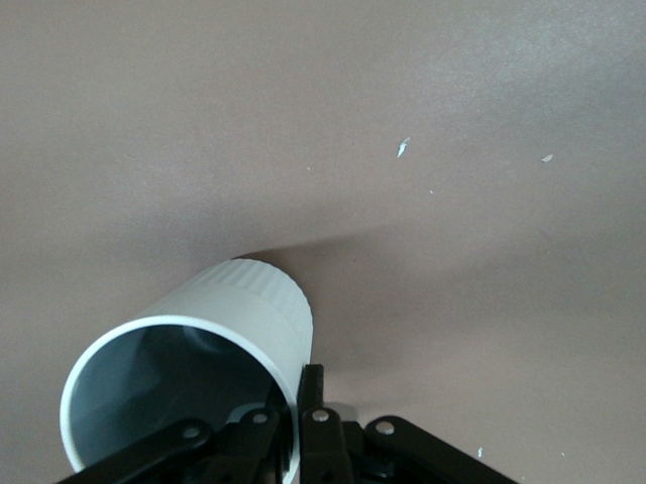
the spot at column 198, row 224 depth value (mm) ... 220
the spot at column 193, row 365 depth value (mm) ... 201
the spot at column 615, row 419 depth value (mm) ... 219
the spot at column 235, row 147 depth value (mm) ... 208
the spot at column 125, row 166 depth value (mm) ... 216
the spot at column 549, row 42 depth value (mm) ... 180
